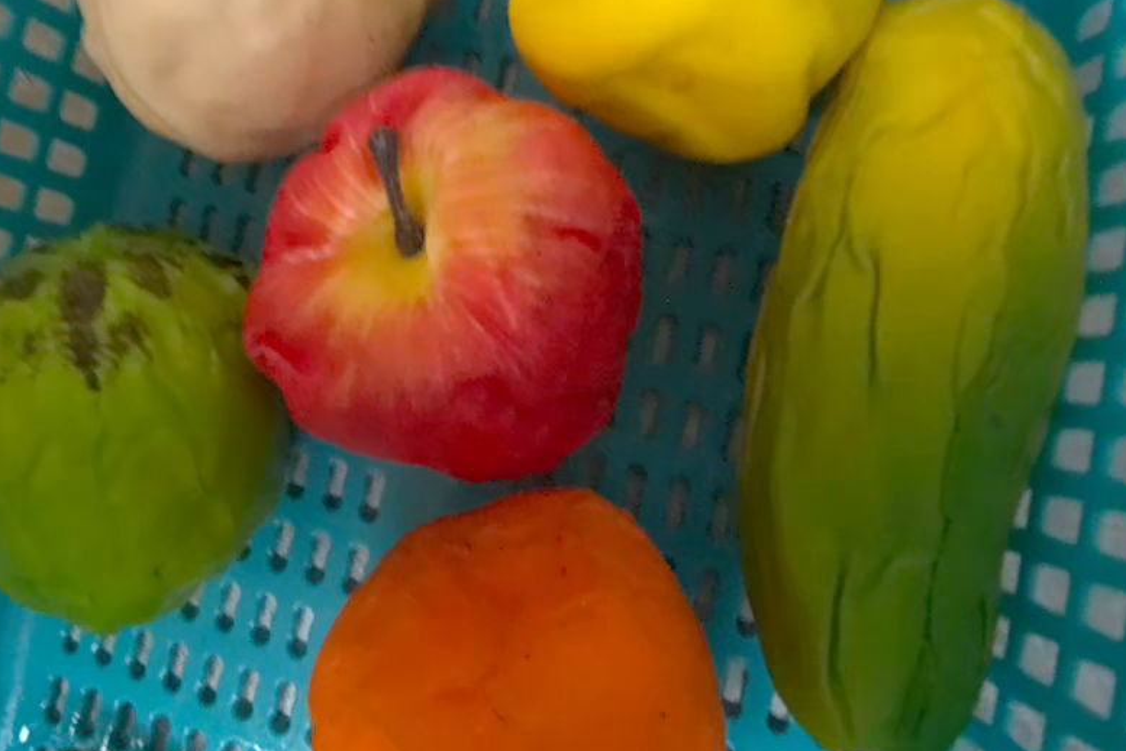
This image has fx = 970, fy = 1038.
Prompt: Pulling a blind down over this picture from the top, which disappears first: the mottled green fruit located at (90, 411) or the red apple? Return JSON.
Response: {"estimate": "the red apple"}

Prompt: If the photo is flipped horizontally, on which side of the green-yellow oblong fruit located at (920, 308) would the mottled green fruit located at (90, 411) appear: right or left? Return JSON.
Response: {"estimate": "right"}

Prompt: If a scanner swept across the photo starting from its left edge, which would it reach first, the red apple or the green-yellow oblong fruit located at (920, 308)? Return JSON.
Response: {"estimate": "the red apple"}

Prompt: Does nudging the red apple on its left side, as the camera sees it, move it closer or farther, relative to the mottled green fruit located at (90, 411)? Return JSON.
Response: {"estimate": "farther"}

